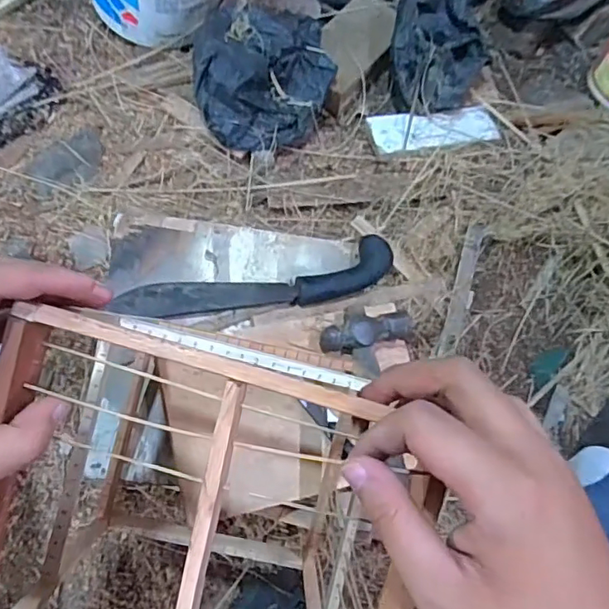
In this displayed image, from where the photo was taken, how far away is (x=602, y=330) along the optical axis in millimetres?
854

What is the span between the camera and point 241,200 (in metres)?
0.920

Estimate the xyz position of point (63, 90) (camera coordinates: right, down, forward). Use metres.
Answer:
(-0.433, -0.382, 0.978)

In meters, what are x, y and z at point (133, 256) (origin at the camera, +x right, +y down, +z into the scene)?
(-0.200, -0.056, 0.630)

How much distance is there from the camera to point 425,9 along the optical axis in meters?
0.991

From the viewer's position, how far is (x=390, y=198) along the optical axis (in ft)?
3.016

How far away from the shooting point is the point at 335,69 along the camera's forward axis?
0.957 m

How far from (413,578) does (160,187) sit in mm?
813

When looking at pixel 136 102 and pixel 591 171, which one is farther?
pixel 136 102

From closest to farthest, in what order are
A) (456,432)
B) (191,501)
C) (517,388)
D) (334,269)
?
(456,432), (191,501), (334,269), (517,388)

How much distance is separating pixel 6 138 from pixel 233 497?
74.8 cm

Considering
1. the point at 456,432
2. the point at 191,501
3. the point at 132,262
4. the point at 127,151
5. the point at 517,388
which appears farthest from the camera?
the point at 127,151

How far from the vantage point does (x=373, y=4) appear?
1.059 meters

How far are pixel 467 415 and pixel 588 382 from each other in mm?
708

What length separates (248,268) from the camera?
2.186 feet

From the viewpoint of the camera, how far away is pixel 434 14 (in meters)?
0.999

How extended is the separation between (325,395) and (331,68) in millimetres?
829

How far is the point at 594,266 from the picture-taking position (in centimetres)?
87.7

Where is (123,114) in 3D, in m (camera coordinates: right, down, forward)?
(-0.328, -0.341, 0.986)

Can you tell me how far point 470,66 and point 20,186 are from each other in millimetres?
789

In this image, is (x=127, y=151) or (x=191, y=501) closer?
(x=191, y=501)

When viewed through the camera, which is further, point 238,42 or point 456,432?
point 238,42

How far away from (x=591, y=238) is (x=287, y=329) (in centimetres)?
55.1
